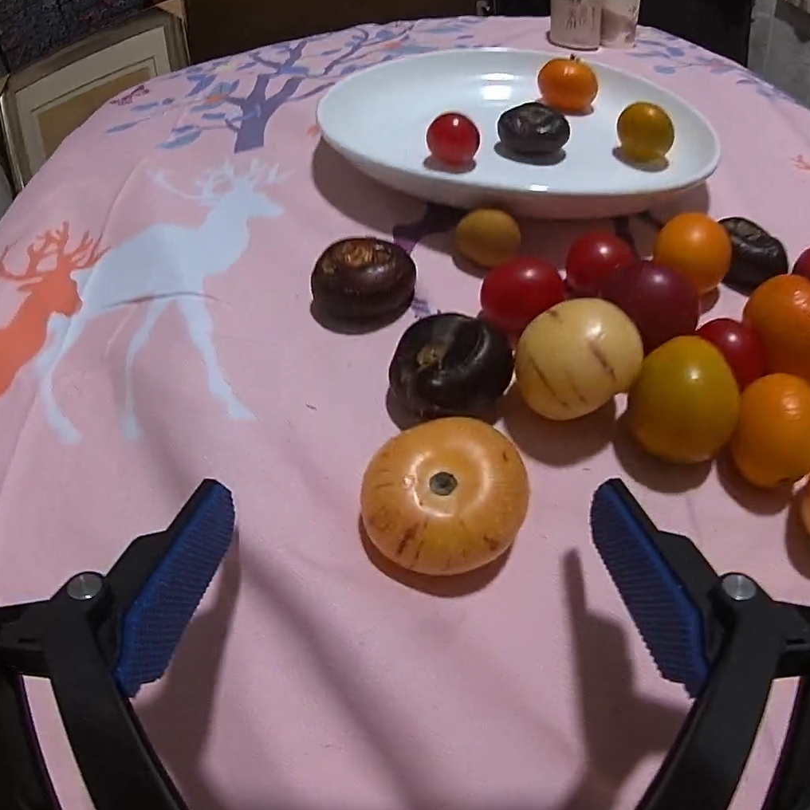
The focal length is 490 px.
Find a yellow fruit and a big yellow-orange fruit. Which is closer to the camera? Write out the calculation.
Yellow fruit: pixel (646, 131), depth ≈ 24.5 cm
Big yellow-orange fruit: pixel (444, 506), depth ≈ 11.3 cm
Compare the depths: 11.3 < 24.5
Closer: big yellow-orange fruit
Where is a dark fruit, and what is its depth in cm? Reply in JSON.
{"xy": [532, 127], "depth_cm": 25.3}
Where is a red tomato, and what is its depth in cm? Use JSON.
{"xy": [452, 135], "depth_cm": 25.0}
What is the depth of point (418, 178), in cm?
20.8
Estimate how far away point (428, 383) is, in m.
0.148
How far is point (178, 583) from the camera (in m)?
0.079
